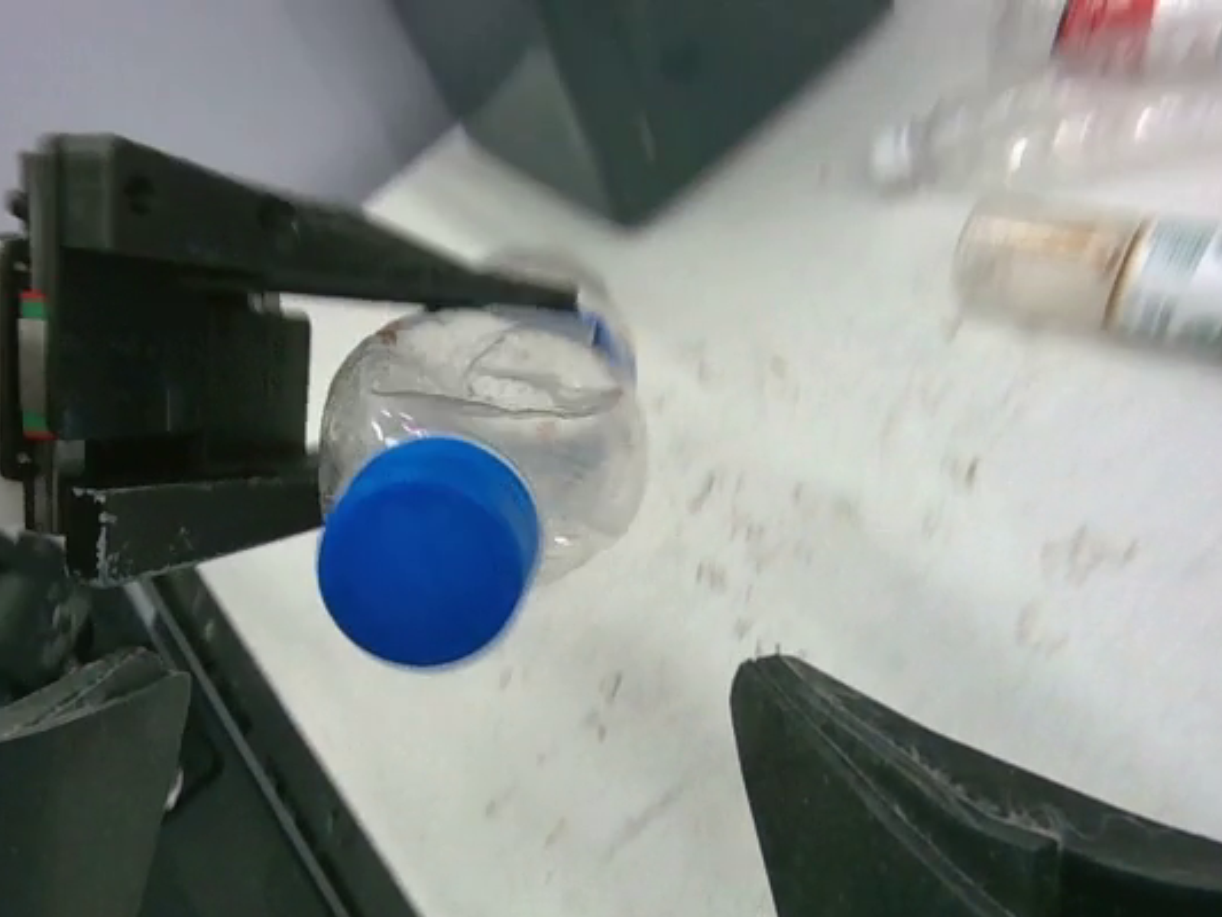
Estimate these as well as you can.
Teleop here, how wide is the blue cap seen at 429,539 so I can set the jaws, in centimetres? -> 2.9 cm
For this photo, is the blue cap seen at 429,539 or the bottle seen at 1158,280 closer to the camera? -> the blue cap
